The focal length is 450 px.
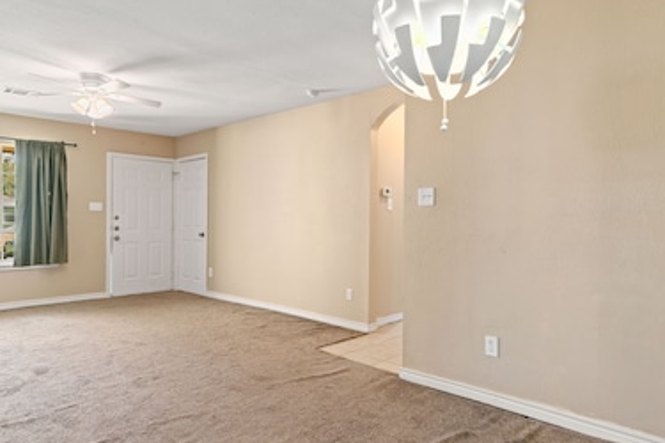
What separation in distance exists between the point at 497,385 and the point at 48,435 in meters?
2.62

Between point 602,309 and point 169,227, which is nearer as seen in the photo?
point 602,309

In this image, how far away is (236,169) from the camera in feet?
20.6

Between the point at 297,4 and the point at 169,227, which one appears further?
the point at 169,227

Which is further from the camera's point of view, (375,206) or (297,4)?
(375,206)

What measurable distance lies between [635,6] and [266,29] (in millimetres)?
2203

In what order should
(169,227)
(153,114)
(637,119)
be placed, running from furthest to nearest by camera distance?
(169,227), (153,114), (637,119)

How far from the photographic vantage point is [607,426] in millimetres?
2419

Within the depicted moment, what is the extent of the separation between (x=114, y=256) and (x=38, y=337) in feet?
7.55

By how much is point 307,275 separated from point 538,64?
11.3 ft

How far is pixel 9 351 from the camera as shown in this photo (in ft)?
13.1

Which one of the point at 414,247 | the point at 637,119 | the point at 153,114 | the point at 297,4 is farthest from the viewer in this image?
the point at 153,114

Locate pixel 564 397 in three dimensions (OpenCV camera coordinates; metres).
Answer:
(1.34, 1.01, 2.58)

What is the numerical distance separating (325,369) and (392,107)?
258cm

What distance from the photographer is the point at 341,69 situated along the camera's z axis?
3993 mm

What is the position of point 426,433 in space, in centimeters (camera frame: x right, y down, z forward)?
(52, 118, 251)

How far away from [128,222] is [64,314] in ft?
5.70

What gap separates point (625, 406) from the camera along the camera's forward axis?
93.3 inches

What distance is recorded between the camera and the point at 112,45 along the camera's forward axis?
339 cm

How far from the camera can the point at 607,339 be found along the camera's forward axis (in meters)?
2.43

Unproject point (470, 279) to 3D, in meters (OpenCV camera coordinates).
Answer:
(0.92, 0.38, 2.98)

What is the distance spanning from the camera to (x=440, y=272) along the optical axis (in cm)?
314

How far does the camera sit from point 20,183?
5.79m
